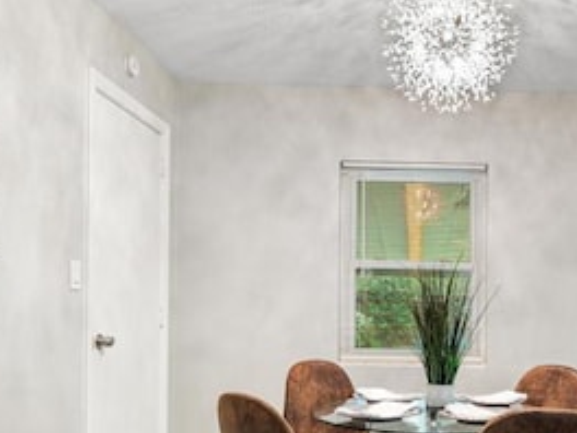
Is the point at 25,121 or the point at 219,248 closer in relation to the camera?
the point at 25,121

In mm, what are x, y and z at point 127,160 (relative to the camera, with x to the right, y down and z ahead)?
(-772, -261, 3858)

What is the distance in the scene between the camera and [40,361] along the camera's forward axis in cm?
290

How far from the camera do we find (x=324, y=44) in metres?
3.72

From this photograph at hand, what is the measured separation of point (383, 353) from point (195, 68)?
1978 millimetres

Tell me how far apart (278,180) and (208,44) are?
0.89 m

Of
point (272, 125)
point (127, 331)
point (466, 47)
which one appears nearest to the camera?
point (466, 47)

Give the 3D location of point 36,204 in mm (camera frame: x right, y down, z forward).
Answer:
(-921, -27, 2946)

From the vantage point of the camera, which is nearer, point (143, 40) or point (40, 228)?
point (40, 228)

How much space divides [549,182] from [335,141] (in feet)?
4.38

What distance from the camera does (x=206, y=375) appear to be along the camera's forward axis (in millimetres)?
4357

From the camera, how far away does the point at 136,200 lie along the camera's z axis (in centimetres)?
395

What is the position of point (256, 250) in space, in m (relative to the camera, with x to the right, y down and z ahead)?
(-0.17, 0.21, 4.40)

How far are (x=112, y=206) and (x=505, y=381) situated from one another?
239 cm

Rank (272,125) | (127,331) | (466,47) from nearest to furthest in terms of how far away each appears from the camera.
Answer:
(466,47) < (127,331) < (272,125)

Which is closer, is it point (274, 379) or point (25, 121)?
point (25, 121)

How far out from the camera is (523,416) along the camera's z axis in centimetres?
149

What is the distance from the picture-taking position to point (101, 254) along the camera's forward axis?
138 inches

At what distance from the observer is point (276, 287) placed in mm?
4351

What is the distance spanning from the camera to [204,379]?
14.3 feet

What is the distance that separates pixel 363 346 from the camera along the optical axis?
432 cm

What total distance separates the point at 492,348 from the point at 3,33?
9.53 feet

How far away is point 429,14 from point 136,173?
193 centimetres
